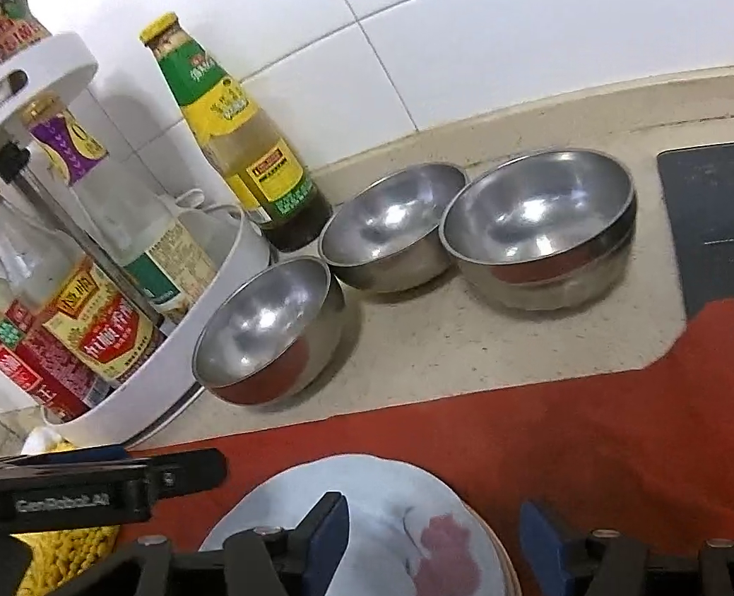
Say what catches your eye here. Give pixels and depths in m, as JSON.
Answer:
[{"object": "bench", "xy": [499, 344], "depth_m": 0.286}]

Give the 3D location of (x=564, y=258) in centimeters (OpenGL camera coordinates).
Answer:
(8.9, 2.0, -22.9)

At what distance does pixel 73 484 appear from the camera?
0.151 meters

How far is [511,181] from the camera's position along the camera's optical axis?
1.012 feet

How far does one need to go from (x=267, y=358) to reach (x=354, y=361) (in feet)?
0.206

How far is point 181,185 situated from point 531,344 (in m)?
0.473

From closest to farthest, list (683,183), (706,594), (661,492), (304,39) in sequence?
(706,594) → (661,492) → (683,183) → (304,39)

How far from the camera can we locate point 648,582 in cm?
7.2

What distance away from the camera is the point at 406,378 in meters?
0.304

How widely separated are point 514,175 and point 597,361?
0.127 meters

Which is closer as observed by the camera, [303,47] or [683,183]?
[683,183]

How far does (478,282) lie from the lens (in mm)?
270

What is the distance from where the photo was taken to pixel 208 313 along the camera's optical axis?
40.4 centimetres

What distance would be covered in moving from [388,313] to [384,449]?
11.6cm

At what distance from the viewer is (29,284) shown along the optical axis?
0.324 meters

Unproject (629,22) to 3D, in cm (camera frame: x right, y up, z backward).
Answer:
(19.0, 22.3, -33.1)

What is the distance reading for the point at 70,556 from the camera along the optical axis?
331 millimetres
